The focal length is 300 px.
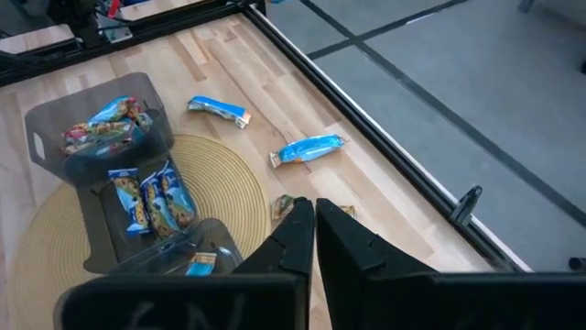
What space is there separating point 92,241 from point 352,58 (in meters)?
1.963

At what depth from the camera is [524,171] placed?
1527mm

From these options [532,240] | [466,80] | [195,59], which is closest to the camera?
[195,59]

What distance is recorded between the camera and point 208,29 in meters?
0.749

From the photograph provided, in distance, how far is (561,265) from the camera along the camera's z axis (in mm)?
1247

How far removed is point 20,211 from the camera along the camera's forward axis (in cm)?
46.3

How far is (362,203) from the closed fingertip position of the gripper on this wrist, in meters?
0.385

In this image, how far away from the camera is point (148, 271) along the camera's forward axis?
0.388m

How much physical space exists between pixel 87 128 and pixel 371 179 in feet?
1.575

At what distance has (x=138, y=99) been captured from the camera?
21.55 inches

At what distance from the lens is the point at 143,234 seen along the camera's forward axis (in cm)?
42.5

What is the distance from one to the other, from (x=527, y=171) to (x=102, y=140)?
186.0cm

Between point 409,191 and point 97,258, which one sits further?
point 409,191

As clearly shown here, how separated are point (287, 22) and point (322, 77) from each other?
190.3 centimetres

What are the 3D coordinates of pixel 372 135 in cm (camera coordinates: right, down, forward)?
(14.9, -5.0, 54.5)

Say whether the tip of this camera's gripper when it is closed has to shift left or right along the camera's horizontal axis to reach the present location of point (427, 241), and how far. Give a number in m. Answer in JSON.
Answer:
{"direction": "right", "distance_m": 0.192}

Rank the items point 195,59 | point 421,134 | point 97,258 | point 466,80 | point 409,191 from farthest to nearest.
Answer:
point 466,80 > point 421,134 > point 195,59 > point 409,191 > point 97,258

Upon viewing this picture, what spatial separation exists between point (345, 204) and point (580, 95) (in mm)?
2268

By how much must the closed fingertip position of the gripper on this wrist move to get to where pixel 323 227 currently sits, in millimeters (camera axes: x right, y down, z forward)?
(-1, 1, -21)

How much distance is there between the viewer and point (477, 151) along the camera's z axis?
1601 mm

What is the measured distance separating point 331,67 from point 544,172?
132.9cm

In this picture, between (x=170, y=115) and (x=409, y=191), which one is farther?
(x=170, y=115)

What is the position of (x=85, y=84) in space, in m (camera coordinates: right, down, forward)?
(-0.437, -0.166, 0.630)

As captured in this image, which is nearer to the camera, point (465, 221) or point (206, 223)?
point (206, 223)

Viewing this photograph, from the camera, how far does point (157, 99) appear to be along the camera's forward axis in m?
0.530

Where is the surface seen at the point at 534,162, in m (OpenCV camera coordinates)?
(1.288, 0.001, 1.559)

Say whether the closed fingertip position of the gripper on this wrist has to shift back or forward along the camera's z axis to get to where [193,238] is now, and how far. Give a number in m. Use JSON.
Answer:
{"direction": "forward", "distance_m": 0.279}
